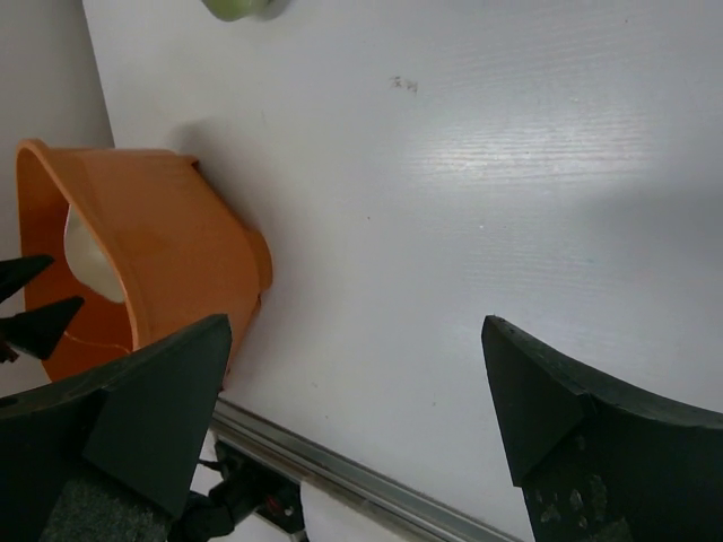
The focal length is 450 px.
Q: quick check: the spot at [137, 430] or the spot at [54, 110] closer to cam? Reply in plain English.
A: the spot at [137, 430]
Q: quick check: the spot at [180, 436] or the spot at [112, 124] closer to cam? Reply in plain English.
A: the spot at [180, 436]
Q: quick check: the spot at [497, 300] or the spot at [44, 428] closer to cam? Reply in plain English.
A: the spot at [44, 428]
